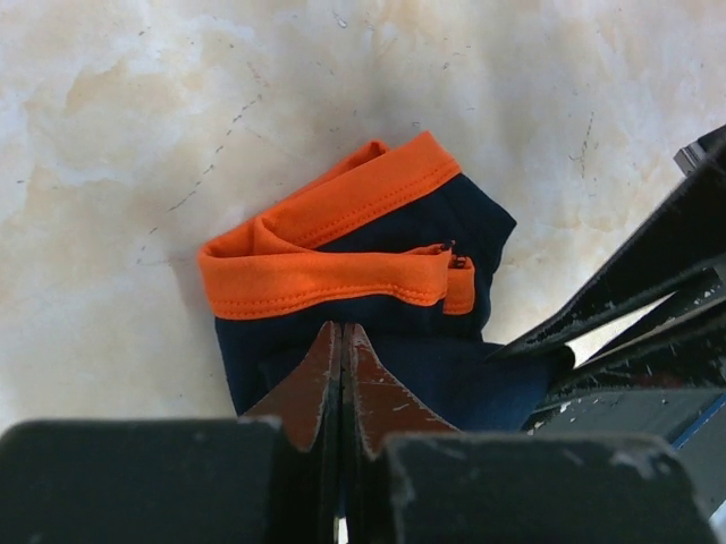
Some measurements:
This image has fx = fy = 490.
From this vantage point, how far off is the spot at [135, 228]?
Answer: 14.7 cm.
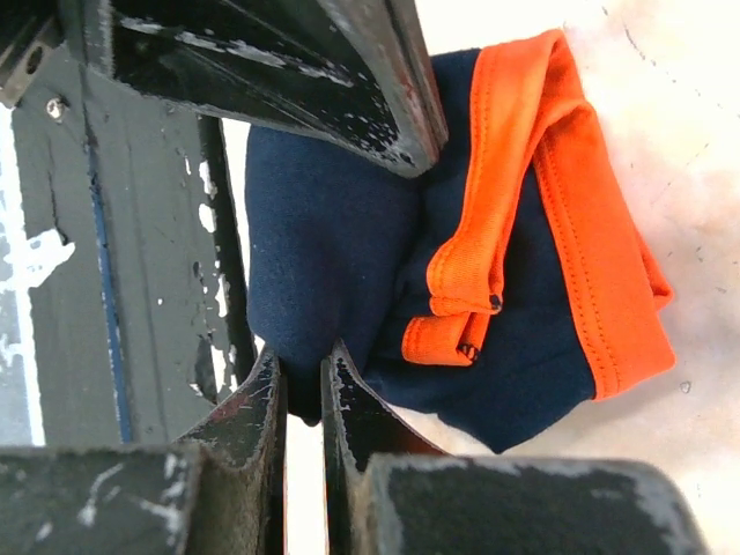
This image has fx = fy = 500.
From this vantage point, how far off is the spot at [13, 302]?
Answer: 23.4 cm.
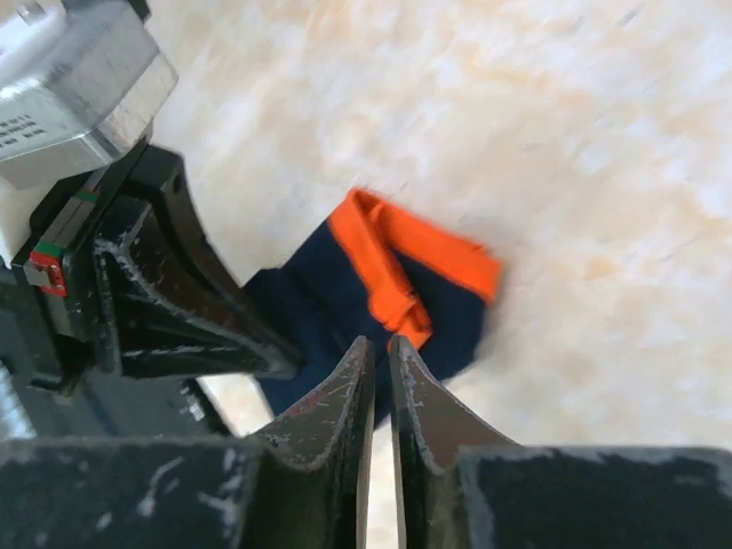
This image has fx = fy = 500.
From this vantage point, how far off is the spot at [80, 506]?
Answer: 3.2 cm.
